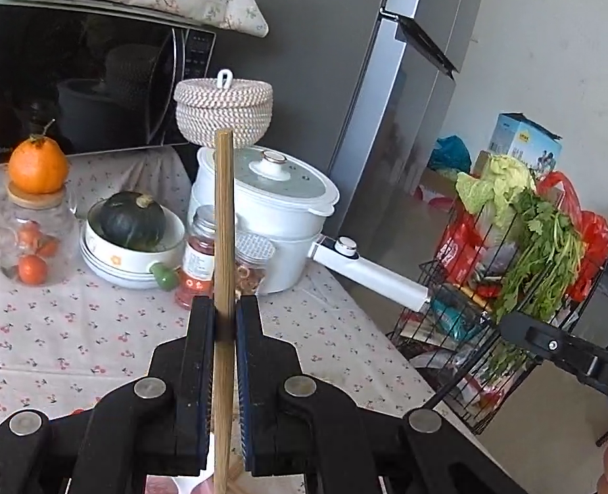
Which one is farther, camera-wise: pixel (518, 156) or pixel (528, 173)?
pixel (518, 156)

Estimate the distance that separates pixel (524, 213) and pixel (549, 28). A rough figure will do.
285 cm

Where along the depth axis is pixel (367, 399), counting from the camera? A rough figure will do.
54 cm

